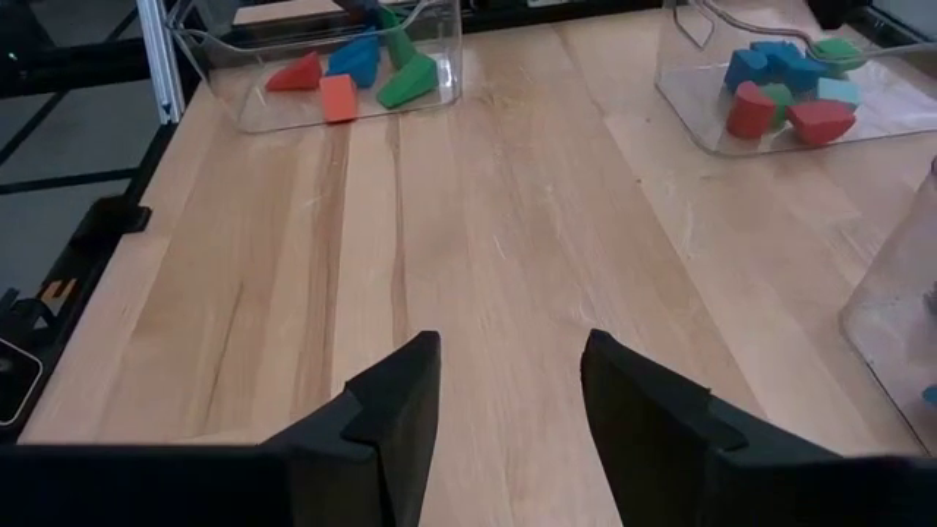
Q: What width must the gripper clear to close on the red block at (753, 109), in millimetres? Number only.
A: 31
Q: From the camera, how far is the small green block at (776, 92), in millimetres? Number only.
A: 389
